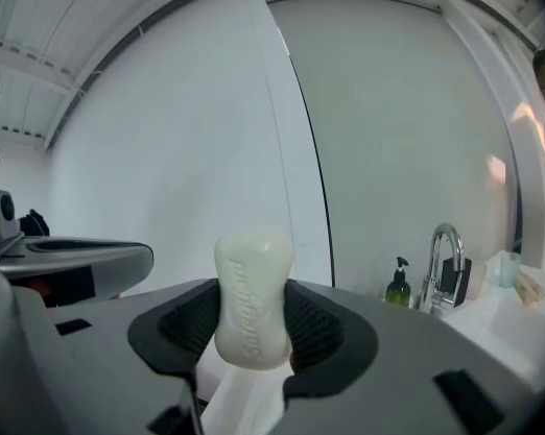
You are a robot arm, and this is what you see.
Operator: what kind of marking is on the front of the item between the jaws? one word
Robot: Lettering
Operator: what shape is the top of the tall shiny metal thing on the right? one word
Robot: Curved
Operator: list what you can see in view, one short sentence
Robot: There's a bar of soap in the gripper, a chrome faucet, a green pump bottle and a clear cup.
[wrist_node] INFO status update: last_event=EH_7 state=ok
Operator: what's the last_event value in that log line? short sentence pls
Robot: The last_event value is EH_7.
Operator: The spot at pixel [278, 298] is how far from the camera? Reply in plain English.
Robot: The depth of the spot at pixel [278, 298] is 105mm.
